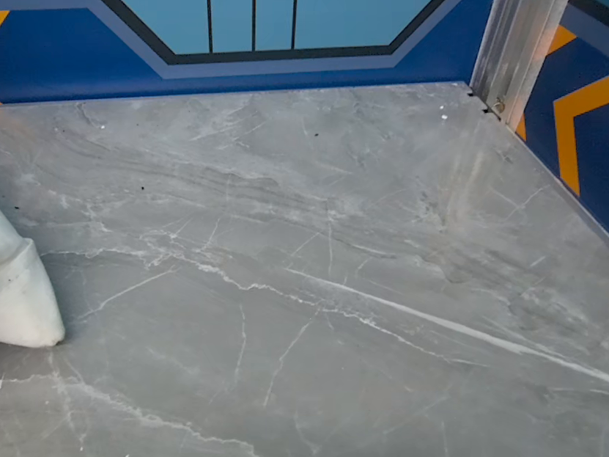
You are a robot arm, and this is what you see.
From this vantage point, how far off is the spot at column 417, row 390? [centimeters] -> 22.1 cm
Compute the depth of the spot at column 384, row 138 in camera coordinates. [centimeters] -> 38.2 cm
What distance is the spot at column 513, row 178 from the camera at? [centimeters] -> 35.6 cm
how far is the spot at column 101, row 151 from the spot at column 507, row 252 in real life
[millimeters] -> 271 mm
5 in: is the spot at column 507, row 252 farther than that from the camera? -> Yes
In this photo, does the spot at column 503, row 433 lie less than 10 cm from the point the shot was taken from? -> No
